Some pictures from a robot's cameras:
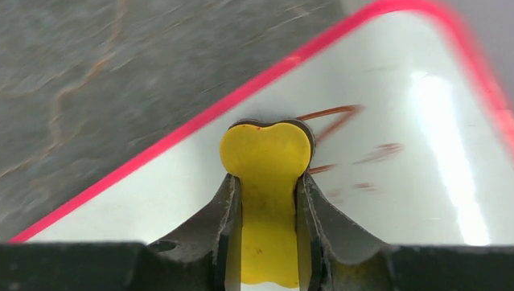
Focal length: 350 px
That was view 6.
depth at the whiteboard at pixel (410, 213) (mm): 134
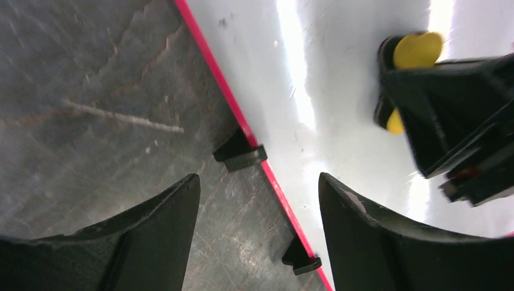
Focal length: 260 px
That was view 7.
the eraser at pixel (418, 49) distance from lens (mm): 169
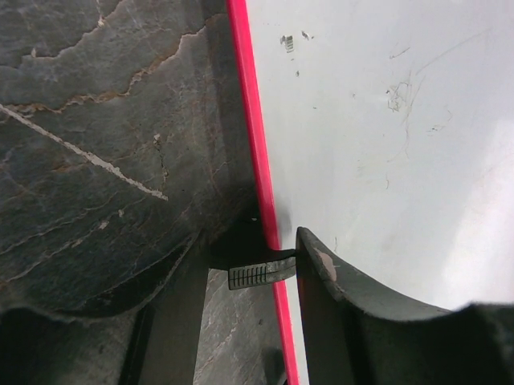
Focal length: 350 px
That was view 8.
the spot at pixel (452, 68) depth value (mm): 152
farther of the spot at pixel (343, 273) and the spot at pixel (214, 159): spot at pixel (214, 159)
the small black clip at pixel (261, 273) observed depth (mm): 142
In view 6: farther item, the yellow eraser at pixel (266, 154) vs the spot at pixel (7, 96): spot at pixel (7, 96)
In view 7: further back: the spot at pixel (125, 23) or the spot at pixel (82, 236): spot at pixel (125, 23)
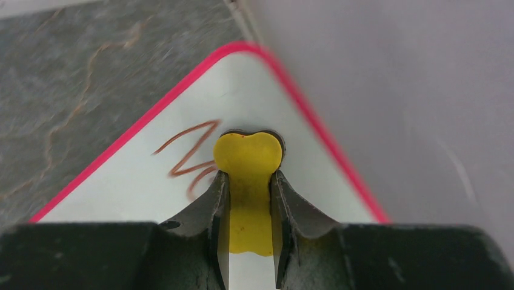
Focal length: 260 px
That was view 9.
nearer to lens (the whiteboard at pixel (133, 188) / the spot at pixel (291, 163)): spot at pixel (291, 163)
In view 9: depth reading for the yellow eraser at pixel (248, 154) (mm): 134
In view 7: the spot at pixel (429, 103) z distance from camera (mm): 148
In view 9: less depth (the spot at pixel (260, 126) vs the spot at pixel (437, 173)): spot at pixel (260, 126)
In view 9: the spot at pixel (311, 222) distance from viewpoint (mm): 75
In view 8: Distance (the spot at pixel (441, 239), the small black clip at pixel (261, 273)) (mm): 114
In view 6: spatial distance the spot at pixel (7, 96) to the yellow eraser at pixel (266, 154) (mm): 221
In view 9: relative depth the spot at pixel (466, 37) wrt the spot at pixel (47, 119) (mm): -90
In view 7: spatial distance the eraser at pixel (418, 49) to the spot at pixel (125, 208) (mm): 210
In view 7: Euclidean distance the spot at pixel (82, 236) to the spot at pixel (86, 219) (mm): 91
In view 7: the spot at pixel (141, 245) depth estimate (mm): 74
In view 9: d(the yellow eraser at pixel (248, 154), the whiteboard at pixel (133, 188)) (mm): 93
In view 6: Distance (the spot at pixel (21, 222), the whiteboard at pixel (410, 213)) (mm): 256
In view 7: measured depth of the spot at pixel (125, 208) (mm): 156
